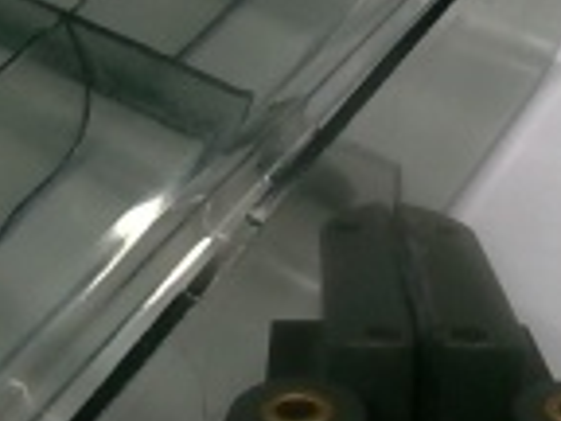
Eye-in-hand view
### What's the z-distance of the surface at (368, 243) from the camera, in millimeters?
~96 millimeters

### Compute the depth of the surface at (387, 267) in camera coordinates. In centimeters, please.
~9.1 centimeters

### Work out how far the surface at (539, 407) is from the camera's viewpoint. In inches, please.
~2.8 inches

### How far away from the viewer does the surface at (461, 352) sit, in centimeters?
~7.5 centimeters

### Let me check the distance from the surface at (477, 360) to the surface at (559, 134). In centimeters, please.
~7.9 centimeters

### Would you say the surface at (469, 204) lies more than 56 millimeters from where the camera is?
Yes

